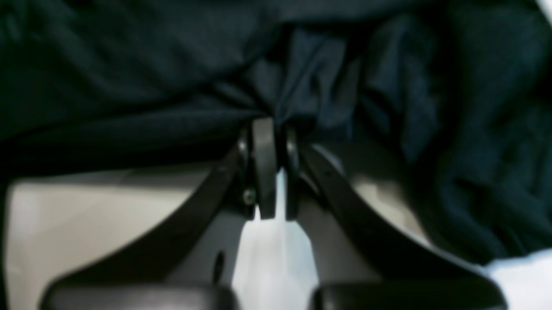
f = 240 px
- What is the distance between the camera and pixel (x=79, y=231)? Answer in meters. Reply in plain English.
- 0.150 metres.
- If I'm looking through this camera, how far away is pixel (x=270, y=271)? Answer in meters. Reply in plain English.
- I'd estimate 0.138 metres.
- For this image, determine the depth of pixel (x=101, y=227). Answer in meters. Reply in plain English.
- Pixel (x=101, y=227) sits about 0.149 metres away.
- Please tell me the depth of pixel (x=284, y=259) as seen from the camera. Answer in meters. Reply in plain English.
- About 0.139 metres from the camera.
